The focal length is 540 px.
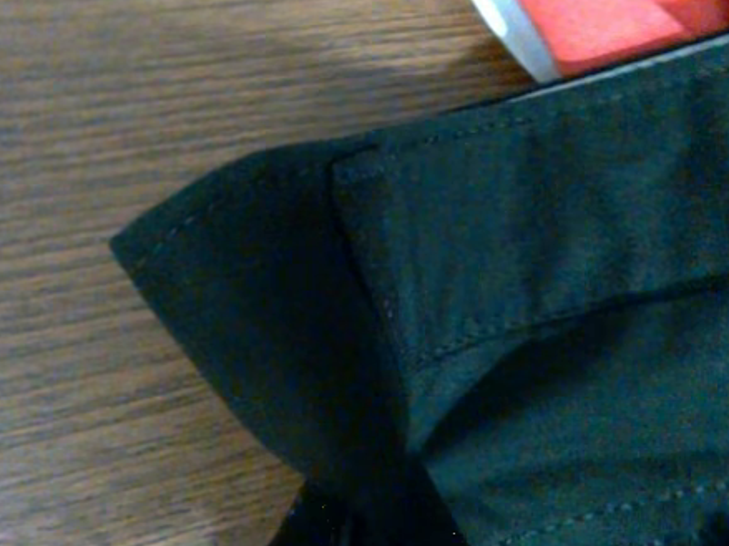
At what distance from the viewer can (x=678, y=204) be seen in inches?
4.50

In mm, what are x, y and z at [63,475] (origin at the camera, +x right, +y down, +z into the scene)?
(-52, 35, 93)

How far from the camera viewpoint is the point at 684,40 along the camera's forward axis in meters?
0.109

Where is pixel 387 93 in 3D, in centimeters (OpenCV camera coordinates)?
(0.5, -3.5, 10.6)

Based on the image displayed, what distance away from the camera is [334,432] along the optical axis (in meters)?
0.087

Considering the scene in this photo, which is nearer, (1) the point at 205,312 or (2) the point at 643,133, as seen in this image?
(1) the point at 205,312

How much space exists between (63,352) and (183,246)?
0.028 meters

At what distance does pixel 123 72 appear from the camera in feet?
0.311

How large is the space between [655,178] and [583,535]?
0.076 meters

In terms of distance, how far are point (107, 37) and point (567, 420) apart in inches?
4.44

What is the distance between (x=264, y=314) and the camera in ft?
0.303

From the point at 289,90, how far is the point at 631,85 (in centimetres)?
7.1

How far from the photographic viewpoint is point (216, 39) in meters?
0.098

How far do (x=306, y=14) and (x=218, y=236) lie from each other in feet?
0.153

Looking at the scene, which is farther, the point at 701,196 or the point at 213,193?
the point at 701,196

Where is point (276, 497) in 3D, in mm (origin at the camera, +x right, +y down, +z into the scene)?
(-16, 42, 101)

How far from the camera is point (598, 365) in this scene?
0.359 ft

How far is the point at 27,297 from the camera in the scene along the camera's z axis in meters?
0.091

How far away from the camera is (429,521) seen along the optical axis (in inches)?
2.48

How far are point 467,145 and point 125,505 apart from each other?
9.1 cm
